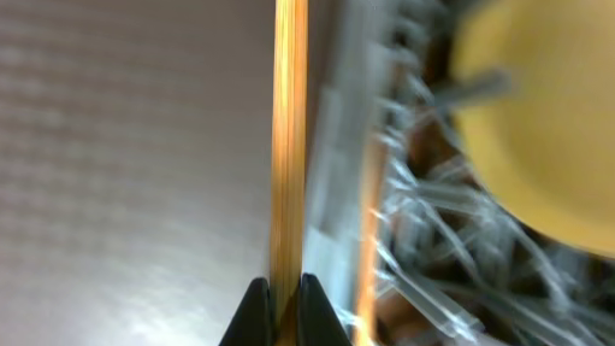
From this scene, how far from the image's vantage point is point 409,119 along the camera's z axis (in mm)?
249

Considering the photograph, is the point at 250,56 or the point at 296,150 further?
the point at 250,56

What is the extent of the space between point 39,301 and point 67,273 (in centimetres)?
2.7

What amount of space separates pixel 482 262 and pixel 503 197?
7.7cm

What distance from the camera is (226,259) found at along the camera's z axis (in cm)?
24.9

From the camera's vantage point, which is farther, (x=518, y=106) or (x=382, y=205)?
(x=382, y=205)

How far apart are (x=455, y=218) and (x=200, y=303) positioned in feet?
0.559

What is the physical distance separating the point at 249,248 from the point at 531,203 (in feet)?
0.514

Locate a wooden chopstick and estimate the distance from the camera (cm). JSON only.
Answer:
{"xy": [290, 121], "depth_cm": 9.2}

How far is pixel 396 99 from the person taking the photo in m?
0.246

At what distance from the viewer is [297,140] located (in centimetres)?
9.3

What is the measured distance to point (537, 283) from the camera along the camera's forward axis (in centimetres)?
25.6

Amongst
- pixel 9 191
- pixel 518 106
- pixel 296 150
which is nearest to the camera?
pixel 296 150

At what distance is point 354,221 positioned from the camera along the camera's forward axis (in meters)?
0.242

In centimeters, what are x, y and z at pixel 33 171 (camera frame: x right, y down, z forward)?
(-17.7, -0.1, 23.8)

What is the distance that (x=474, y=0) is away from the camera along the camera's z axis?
22.8cm

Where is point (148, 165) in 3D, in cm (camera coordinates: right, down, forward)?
(-10.2, -0.5, 24.4)

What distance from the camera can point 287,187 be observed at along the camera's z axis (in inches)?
3.69
